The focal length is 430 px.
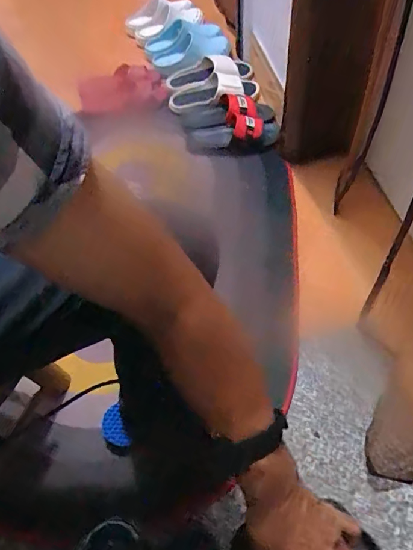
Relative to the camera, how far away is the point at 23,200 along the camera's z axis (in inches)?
8.82

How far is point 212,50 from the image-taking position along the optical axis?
1.23m

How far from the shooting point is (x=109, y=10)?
1437 millimetres

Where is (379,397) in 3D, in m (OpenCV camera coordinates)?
(0.306, 0.216, 0.762)

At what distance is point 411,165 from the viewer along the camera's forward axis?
0.90 metres

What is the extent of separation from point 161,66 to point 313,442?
1.07m

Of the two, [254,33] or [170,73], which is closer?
[254,33]

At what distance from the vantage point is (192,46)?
1241 millimetres

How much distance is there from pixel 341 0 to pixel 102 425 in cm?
74.4

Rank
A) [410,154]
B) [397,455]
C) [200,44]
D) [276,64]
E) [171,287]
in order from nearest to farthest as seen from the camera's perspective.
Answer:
1. [171,287]
2. [397,455]
3. [410,154]
4. [276,64]
5. [200,44]

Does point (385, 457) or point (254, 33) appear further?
point (254, 33)

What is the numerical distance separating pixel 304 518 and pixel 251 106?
3.113 ft

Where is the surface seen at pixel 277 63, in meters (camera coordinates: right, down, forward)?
(0.167, -0.498, 1.017)

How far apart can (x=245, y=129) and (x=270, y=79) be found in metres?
0.15

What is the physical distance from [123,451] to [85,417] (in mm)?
92

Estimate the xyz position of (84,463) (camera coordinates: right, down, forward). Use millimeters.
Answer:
(-207, 321, 734)

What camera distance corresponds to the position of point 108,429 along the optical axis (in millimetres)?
739

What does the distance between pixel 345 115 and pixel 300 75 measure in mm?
119

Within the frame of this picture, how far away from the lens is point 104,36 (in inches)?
56.24

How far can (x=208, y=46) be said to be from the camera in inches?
48.49

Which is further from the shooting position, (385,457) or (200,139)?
(200,139)

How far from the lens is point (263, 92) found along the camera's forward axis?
115.2cm

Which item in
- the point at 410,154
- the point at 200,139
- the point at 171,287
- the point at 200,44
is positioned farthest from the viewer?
the point at 200,44
